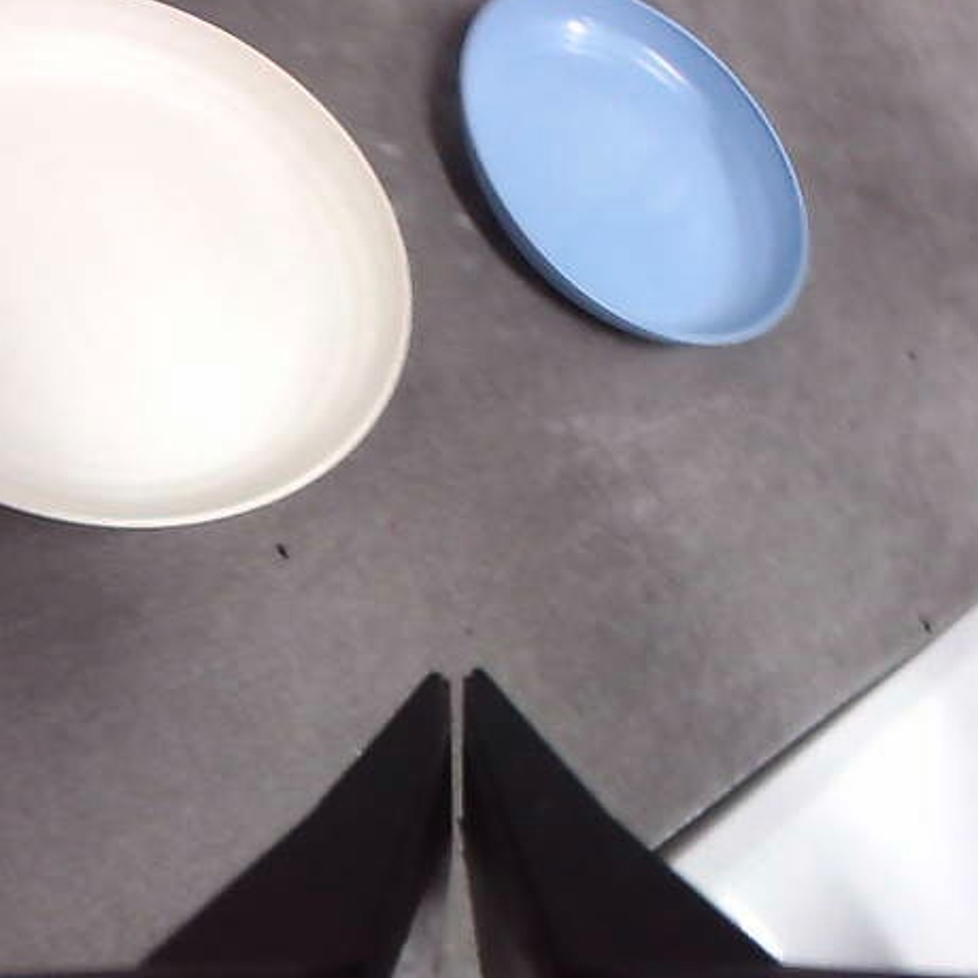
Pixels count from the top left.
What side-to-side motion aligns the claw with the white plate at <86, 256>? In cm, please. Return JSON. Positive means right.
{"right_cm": -12.9}
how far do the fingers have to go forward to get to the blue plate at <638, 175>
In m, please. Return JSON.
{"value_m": 0.404}
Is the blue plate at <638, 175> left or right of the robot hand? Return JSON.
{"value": "right"}
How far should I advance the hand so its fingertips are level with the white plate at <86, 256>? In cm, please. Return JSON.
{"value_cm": 23.2}
